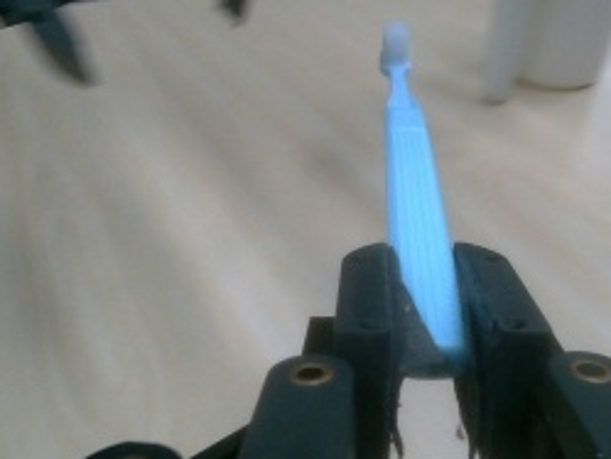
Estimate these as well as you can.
Question: Quick one: depth of the surface at (514,214) (centimetres)? Just the number.
Answer: 23.7

Question: Estimate how far from the lens the surface at (455,359) is. I need it in centimetres. Just the number.
Answer: 8.0

Question: closest to cam between the surface at (533,187) and the surface at (131,381)?
Answer: surface at (131,381)

Question: Please identify which of the surface at (325,28) and the surface at (89,384) is nearest the camera.
Answer: surface at (89,384)

Question: does the surface at (15,445) exceed 26 cm in distance from the camera
Write 1 for yes and 0 for no.
Answer: 0

Question: What's the as-the-crow-flies distance from the surface at (15,445) to the surface at (533,187) (centimetres)? Just the number.
Answer: 23.2

